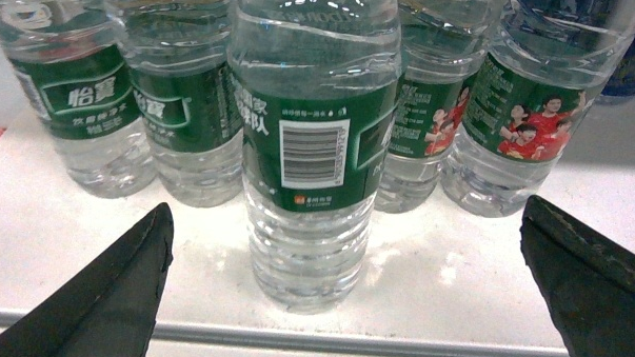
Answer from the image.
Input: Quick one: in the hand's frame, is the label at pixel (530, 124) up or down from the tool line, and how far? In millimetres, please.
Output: In the gripper's own frame, the vertical correction needed to align with the label at pixel (530, 124) is 44 mm down.
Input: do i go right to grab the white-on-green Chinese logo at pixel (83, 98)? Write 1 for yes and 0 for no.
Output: 0
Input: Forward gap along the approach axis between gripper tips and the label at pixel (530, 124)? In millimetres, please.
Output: Around 117 mm to go.
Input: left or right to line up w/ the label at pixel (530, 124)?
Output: That's right.
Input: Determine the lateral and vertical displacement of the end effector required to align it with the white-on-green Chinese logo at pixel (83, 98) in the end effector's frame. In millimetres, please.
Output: Move the gripper 132 mm left and 34 mm down.
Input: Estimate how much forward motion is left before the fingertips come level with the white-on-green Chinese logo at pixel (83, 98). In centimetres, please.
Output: The white-on-green Chinese logo at pixel (83, 98): 12.5 cm.
